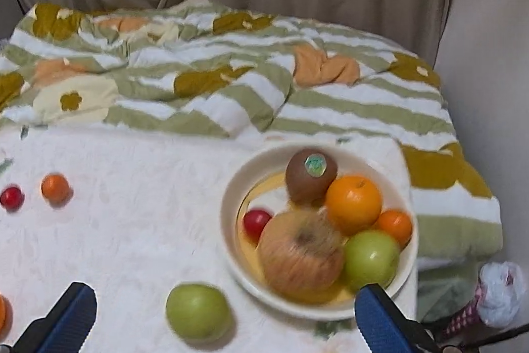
Q: Supposing the image were spun a quarter turn four times, would the green apple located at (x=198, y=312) lie to the right or left of the kiwi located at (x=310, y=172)?
a: right b: left
A: b
Q: If the image is cropped to the columns between its left edge and the kiwi's center, is the green apple's center inside the crop?
a: no b: yes
A: b
